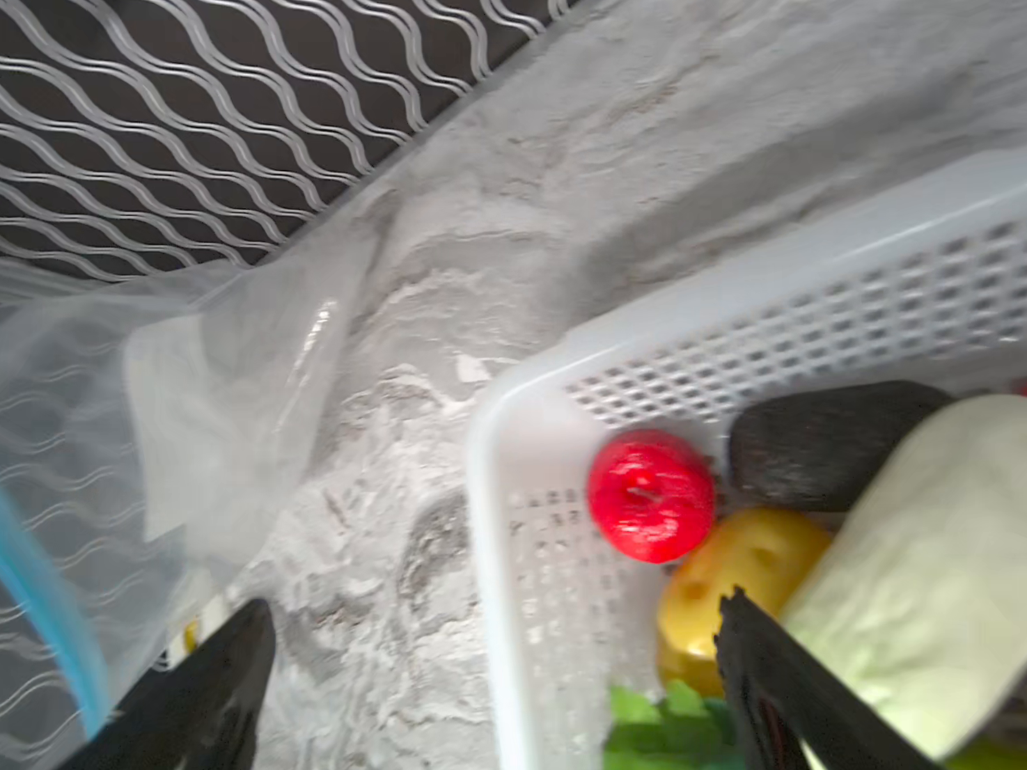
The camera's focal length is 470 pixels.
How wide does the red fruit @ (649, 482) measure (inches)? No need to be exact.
2 in
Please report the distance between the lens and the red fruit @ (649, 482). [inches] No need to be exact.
8 in
